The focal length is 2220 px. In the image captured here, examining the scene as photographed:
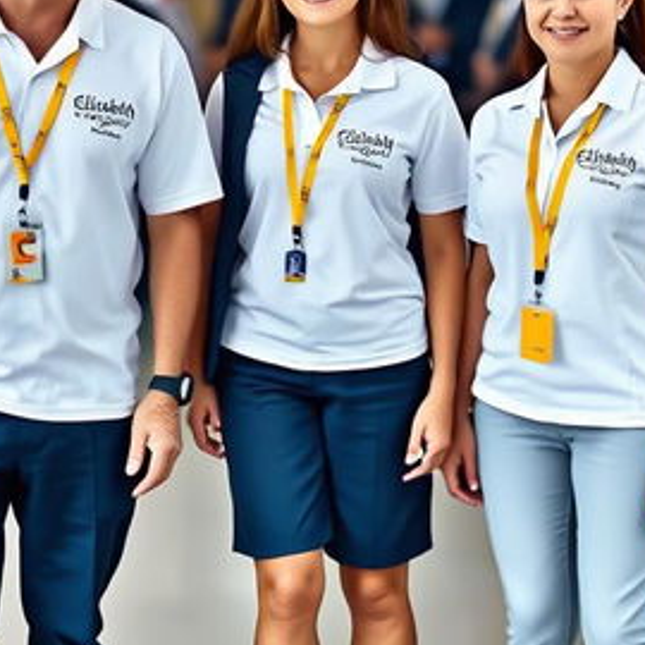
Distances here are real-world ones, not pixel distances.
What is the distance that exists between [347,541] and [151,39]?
2.49 feet

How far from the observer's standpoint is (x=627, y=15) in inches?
118

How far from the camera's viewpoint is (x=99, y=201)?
110 inches

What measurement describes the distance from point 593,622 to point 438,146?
668mm

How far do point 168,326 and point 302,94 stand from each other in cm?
37

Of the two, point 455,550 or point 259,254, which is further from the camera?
point 455,550

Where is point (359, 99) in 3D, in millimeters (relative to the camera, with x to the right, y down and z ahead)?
(50, -301, 2995)

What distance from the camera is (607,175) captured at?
2.89 metres

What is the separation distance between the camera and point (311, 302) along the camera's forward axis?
299 centimetres

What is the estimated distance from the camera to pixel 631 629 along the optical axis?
2979mm

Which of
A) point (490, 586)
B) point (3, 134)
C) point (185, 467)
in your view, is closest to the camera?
point (3, 134)

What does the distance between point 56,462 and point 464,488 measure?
633 millimetres

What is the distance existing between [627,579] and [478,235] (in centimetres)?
50

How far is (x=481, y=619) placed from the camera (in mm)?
4714

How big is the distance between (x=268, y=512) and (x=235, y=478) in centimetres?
7

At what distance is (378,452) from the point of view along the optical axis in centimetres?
306

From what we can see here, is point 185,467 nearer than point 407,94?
No

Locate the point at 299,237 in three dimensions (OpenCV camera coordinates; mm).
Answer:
(-31, -114, 2991)

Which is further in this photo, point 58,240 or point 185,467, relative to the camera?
point 185,467

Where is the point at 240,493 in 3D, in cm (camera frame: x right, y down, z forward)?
(-11, 24, 310)

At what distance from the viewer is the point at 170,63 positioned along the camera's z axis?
285 centimetres

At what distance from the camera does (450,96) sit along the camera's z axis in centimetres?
307

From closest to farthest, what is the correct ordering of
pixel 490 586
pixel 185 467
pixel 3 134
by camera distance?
pixel 3 134
pixel 490 586
pixel 185 467
